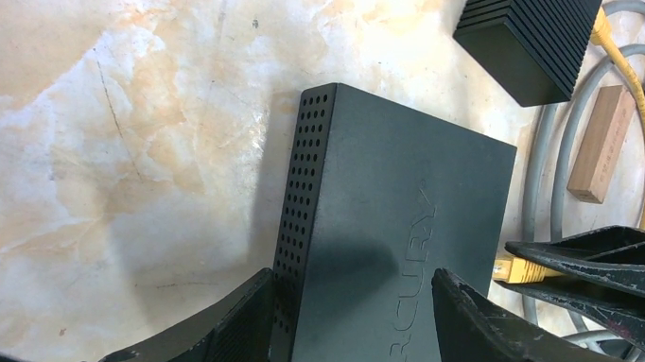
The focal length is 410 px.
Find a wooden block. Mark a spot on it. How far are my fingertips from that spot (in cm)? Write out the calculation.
Where the fingertips would meet: pixel (355, 280), depth ≈ 14.9 cm
Wooden block: pixel (615, 106), depth ≈ 26.3 cm
Forward = object depth - fingertip depth = 26.3 - 14.9 = 11.4 cm
Right of the fingertips ≈ 16.9 cm
Down from the fingertips ≈ -9.8 cm
Distance = sqrt(forward^2 + right^2 + down^2) = sqrt(11.4^2 + 16.9^2 + (-9.8)^2) = 22.6 cm
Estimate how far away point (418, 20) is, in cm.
17.7
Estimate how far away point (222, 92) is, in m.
0.136
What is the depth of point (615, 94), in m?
0.266
